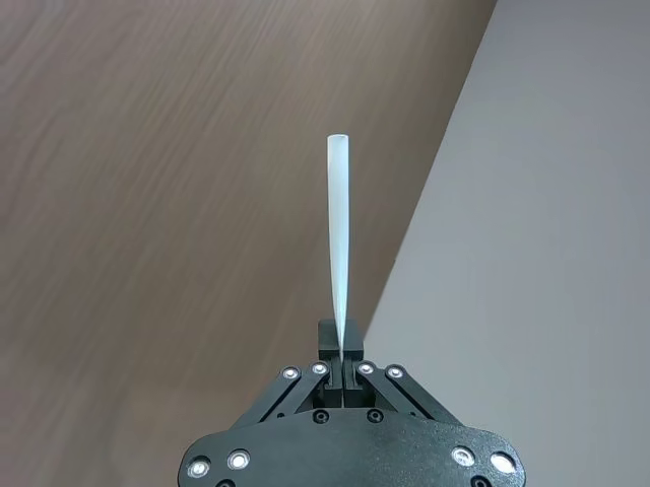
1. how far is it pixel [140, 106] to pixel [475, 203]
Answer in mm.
448
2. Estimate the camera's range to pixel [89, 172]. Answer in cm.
24.3
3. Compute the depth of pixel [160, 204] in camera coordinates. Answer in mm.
283
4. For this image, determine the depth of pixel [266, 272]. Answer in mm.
381
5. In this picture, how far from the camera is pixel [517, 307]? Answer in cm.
48.2
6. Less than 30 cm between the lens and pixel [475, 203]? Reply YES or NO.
NO
